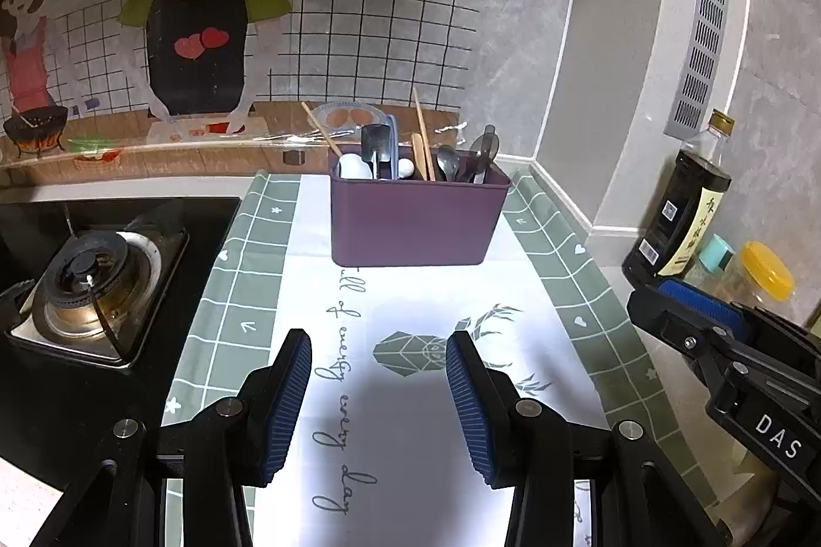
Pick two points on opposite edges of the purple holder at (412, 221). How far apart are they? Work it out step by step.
Real size ≈ 17.8 cm
Opposite edges: (331, 209), (497, 219)
Size in the image = √((497 - 331)² + (219 - 209)²) = 166 px
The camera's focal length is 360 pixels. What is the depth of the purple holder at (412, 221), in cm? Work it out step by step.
Depth = focal length × real size / size in the image = 360 × 17.8 / 166 = 38.6 cm
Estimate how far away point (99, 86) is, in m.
0.41
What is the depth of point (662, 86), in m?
0.29
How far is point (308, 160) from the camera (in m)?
0.53
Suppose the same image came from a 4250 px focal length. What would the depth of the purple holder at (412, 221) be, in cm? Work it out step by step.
Depth = focal length × real size / size in the image = 4250 × 17.8 / 166 = 455.7 cm
